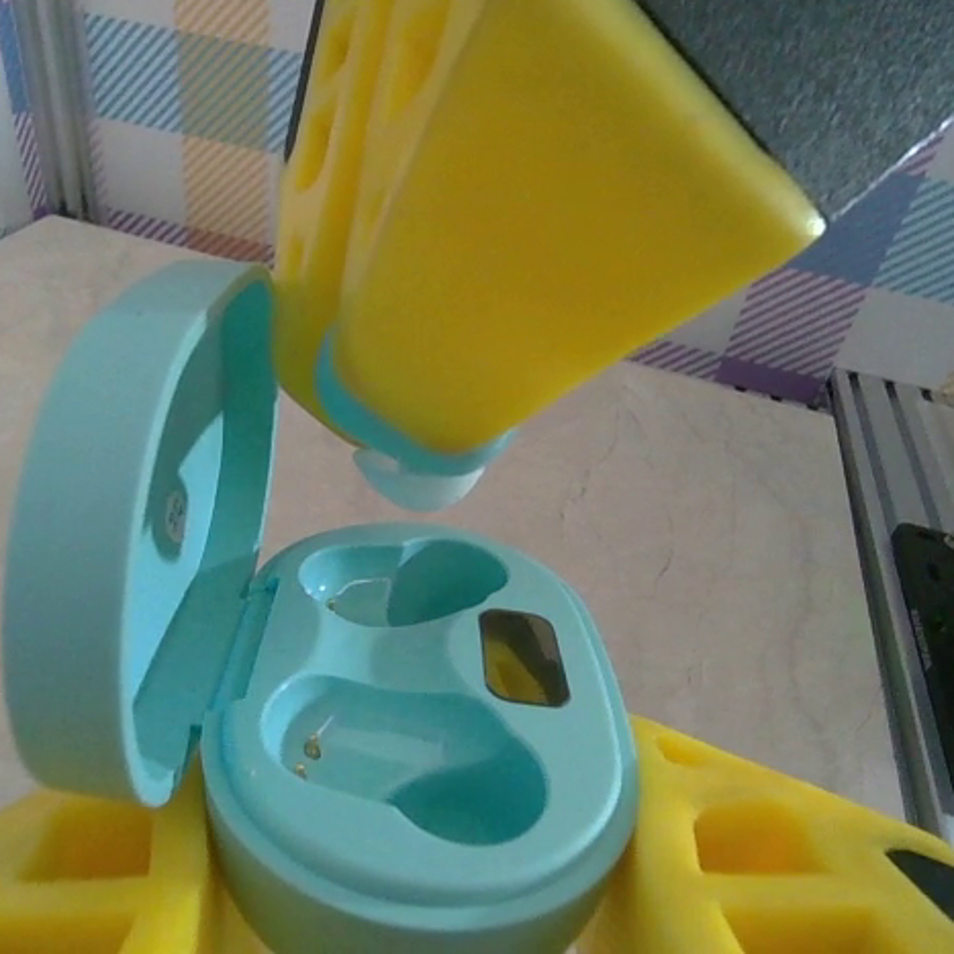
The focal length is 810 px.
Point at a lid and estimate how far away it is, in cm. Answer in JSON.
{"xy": [178, 540], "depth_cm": 8.8}
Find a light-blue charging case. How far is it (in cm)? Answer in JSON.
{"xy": [383, 822], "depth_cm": 6.0}
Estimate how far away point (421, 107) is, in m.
0.062
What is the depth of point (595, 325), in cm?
6.7
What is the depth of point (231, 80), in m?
0.700
